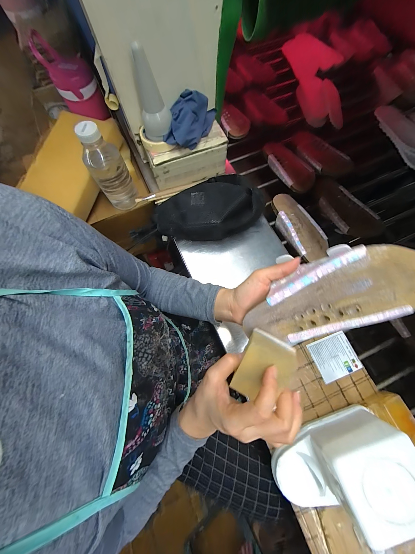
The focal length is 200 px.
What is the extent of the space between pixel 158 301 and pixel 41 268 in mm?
214

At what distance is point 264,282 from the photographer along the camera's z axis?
26.1cm

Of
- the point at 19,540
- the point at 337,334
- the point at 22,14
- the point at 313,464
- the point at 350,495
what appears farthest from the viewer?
the point at 22,14

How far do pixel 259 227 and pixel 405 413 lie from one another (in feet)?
1.441

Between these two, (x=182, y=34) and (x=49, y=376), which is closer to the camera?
(x=49, y=376)

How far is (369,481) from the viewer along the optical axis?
0.827 feet

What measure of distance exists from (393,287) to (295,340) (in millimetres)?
118

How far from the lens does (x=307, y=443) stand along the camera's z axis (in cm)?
32.4

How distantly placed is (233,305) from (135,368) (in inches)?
5.71

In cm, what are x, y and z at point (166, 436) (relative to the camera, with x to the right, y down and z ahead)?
(-5.3, 20.8, 25.7)

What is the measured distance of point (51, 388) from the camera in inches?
5.62

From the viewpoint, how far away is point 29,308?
0.148 metres

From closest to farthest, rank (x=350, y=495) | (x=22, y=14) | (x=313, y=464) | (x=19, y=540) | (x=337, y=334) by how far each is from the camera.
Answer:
(x=19, y=540) → (x=350, y=495) → (x=313, y=464) → (x=337, y=334) → (x=22, y=14)

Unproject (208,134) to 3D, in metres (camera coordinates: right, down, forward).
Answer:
(0.002, -0.348, 0.480)

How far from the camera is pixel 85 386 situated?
15.6 cm

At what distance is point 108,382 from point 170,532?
1389mm

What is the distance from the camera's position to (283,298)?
0.242m

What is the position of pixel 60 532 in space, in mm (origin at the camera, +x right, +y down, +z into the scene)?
(-103, 178, 137)

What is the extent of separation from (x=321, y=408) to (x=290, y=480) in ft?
0.407

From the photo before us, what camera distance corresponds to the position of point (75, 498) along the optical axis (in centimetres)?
14.8

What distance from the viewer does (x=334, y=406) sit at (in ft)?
1.194

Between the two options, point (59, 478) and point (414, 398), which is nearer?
point (59, 478)

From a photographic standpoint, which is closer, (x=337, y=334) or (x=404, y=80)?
(x=337, y=334)
